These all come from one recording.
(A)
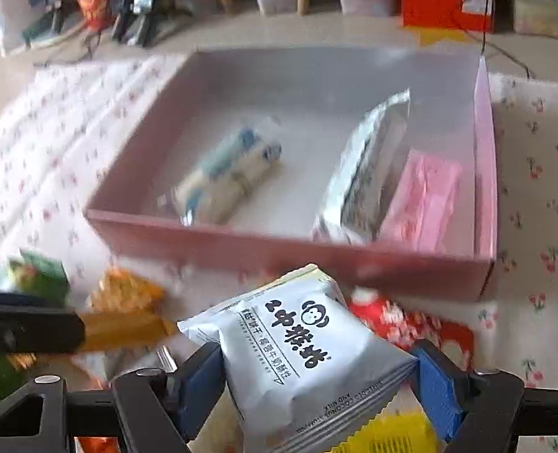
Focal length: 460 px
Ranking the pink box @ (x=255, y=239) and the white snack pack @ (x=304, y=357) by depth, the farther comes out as the pink box.
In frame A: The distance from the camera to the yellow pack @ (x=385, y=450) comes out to 19 cm.
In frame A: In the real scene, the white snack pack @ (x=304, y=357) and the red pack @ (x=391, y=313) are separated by 12 cm, point to point.
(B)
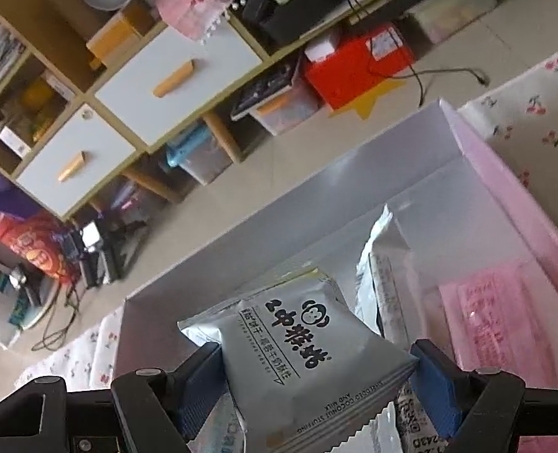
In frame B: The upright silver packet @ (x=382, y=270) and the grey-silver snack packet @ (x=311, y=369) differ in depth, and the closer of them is the grey-silver snack packet.
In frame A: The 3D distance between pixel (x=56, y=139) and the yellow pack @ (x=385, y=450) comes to 42 cm.
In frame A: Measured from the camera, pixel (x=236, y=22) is 123 cm away.
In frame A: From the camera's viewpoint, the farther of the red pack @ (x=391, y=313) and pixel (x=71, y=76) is pixel (x=71, y=76).
